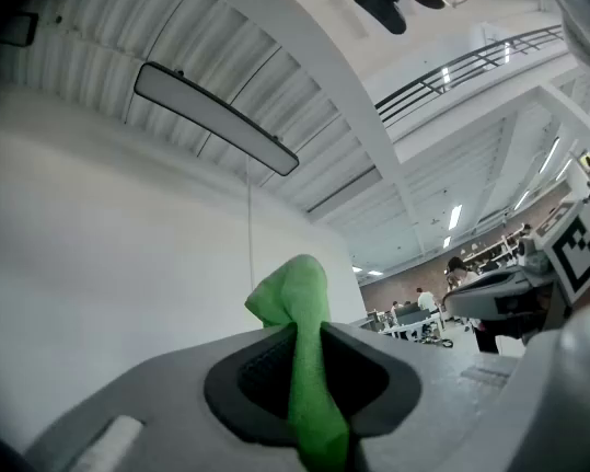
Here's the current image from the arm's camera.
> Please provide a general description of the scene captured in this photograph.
The photograph shows a wide-angle, tilted view of a large indoor space with white walls, a ribbed ceiling and a railed upper level. In the foreground, a green, soft-looking item rises in front of a dark opening in a grey surface. People and work tables are visible in the background on the right.
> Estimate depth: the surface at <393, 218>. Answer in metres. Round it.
Somewhere near 2.9m.
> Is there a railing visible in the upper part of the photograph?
Yes, a railing is visible in the upper right.
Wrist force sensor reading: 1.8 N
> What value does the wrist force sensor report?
The wrist force sensor reports 1.8 N.
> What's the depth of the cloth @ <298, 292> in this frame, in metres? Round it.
The depth is 0.1m.
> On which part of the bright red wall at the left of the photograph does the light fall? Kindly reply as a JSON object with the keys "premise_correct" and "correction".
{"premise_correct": false, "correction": "The wall at the left is white, not bright red."}
